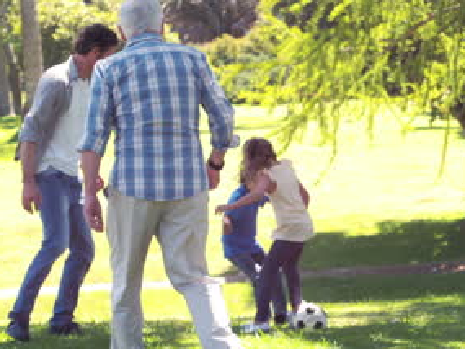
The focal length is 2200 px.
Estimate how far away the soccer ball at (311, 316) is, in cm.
1561.5
